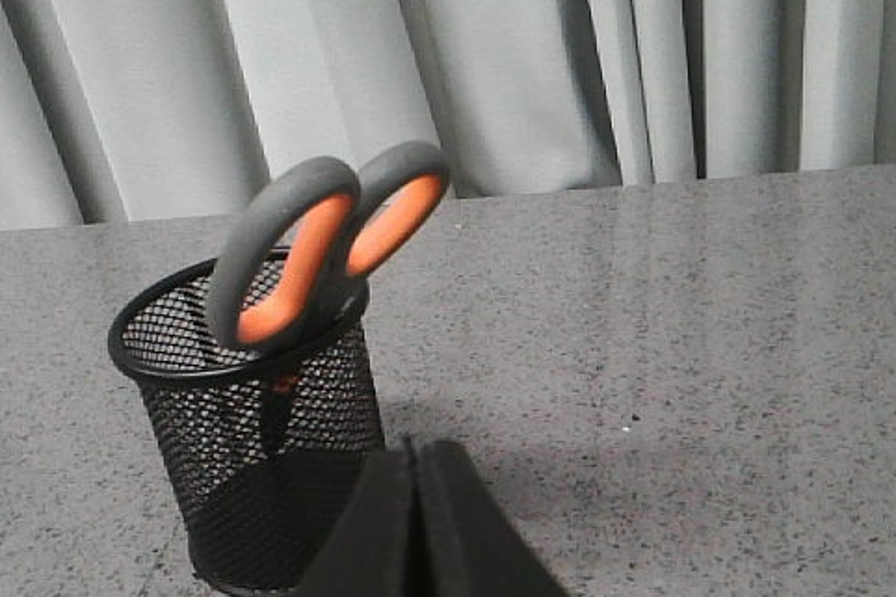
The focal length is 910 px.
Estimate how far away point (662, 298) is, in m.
0.463
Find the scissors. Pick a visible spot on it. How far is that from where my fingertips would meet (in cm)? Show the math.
Where the fingertips would meet: pixel (423, 516), depth ≈ 11.7 cm
Scissors: pixel (339, 246), depth ≈ 24.8 cm
Forward = object depth - fingertip depth = 24.8 - 11.7 = 13.1 cm
Right of the fingertips ≈ -2.2 cm
Down from the fingertips ≈ -3.8 cm
Straight-line distance = sqrt(forward^2 + right^2 + down^2) = sqrt(13.1^2 + (-2.2)^2 + (-3.8)^2) = 13.8 cm
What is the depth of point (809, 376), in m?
0.386
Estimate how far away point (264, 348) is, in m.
0.267
